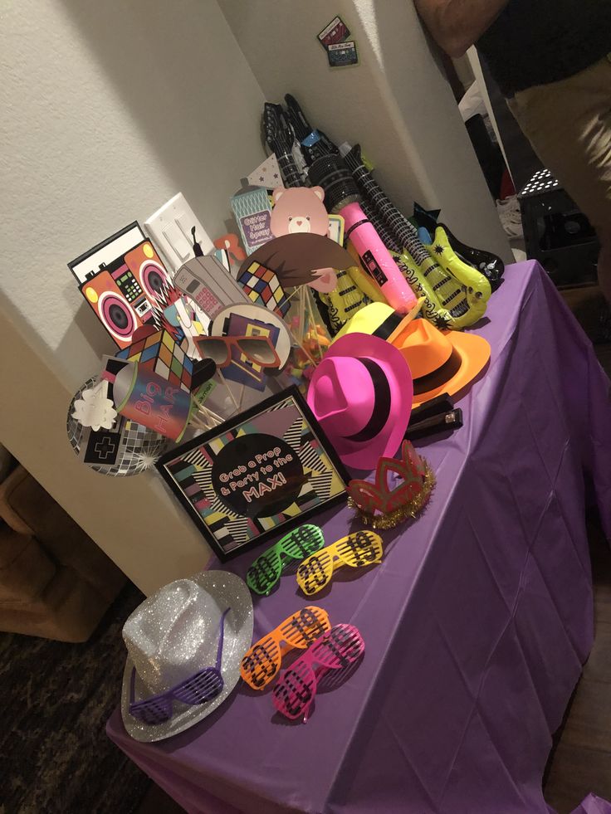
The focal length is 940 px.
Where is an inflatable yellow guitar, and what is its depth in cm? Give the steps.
Location: (429, 262)
Opposite edges: (346, 156), (474, 322)
Apparent size = √((474 − 346)² + (322 − 156)²) = 210 px
Real size ≈ 45.0 cm
Distance from the camera = focal length × real size ÷ apparent size = 940 × 45.0 ÷ 210 = 201.4 cm
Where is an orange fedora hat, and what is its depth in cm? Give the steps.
Location: (426, 349)
Opposite edges: (354, 314), (476, 376)
Apparent size = √((476 − 354)² + (376 − 314)²) = 137 px
Real size ≈ 26.5 cm
Distance from the camera = focal length × real size ÷ apparent size = 940 × 26.5 ÷ 137 = 181.8 cm
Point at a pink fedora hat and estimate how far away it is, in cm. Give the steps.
Location: (362, 398)
Opposite edges: (359, 333), (367, 468)
Apparent size = √((367 − 359)² + (468 − 333)²) = 135 px
Real size ≈ 24.5 cm
Distance from the camera = focal length × real size ÷ apparent size = 940 × 24.5 ÷ 135 = 170.6 cm
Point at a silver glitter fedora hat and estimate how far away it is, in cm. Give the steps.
Location: (184, 652)
Opposite edges: (136, 738), (227, 571)
Apparent size = √((227 − 136)² + (738 − 571)²) = 190 px
Real size ≈ 31.0 cm
Distance from the camera = focal length × real size ÷ apparent size = 940 × 31.0 ÷ 190 = 153.4 cm
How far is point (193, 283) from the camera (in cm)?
167.2
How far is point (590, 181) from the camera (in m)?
2.094
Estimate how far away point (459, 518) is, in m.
1.626
